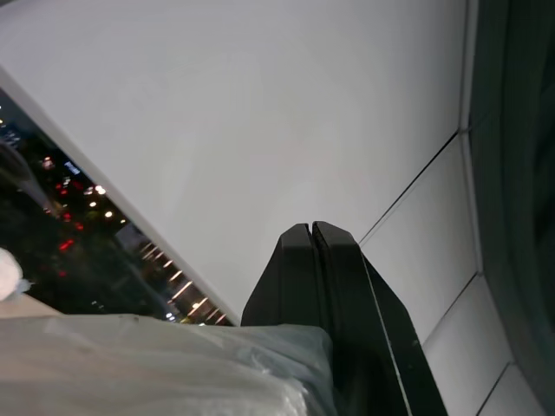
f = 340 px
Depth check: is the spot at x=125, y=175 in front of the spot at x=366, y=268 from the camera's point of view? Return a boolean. false
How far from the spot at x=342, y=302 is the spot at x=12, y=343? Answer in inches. 2.6 inches
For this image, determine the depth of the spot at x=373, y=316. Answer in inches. 2.5 inches
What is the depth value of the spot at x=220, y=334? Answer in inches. 2.5 inches
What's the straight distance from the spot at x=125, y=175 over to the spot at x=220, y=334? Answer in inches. 33.5 inches
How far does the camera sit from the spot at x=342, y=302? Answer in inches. 2.6 inches
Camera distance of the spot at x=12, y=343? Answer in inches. 2.6 inches
